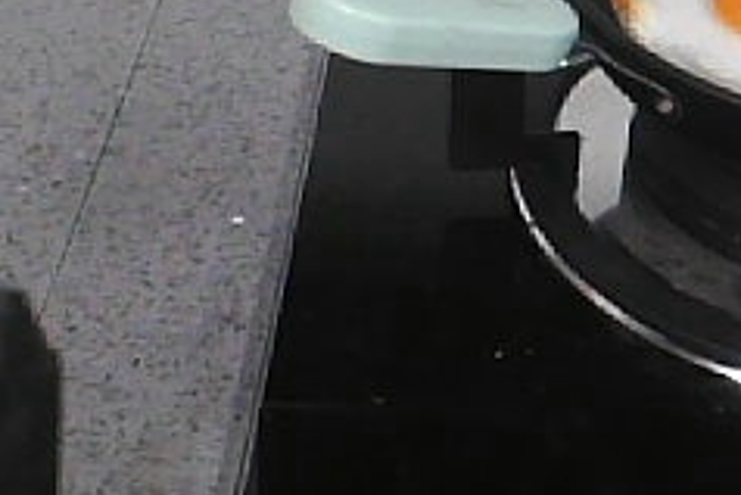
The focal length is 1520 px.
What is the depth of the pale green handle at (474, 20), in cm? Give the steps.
Physical size ≈ 6.1 cm
Edge pixels: (291, 2), (576, 30)
Size in pixels = √((576 − 291)² + (30 − 2)²) = 286 px
Depth = focal length × physical size / size in pixels = 1520 × 6.1 / 286 = 32.4 cm
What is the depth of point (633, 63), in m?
0.342
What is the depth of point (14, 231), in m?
0.415
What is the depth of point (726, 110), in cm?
32.9
